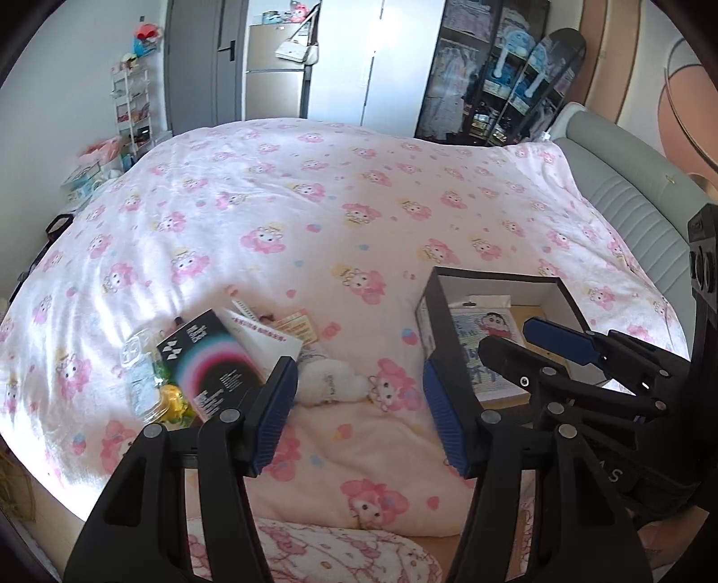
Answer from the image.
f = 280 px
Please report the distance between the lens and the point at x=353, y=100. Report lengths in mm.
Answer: 1546 mm.
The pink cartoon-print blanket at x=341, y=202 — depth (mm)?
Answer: 642 mm.
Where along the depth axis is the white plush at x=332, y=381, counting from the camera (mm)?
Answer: 357 mm.
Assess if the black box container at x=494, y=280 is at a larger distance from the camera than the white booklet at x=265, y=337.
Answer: Yes.
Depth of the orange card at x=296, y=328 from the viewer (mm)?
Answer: 397 mm.
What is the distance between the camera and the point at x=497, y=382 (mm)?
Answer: 359 mm.
